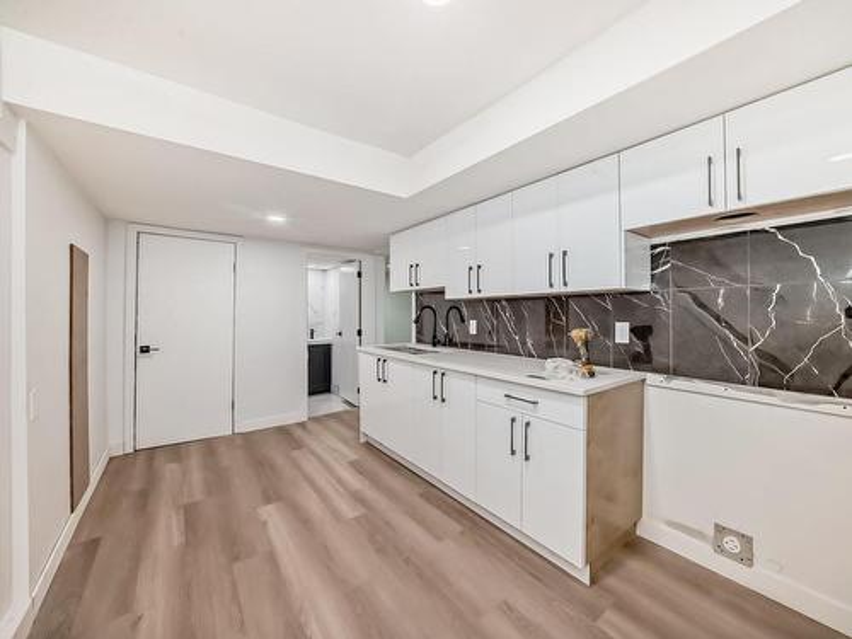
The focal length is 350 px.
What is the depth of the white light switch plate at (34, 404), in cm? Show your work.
Edges: (33, 388), (33, 420)
Real size ~ 14.7 cm
Size in pixels = 420 - 388 = 32 px
Depth = focal length * real size / size in pixels = 350 * 14.7 / 32 = 160.8 cm
